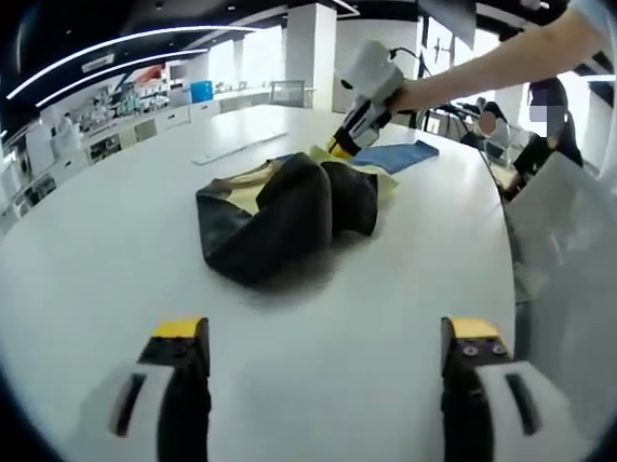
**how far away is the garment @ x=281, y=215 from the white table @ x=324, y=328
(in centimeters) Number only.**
10.9

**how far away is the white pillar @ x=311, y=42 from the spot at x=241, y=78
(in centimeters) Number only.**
279.7

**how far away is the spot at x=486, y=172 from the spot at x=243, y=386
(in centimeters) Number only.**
68.6

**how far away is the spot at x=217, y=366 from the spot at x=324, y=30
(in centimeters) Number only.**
511.7

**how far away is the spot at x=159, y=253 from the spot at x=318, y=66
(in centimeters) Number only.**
473.4

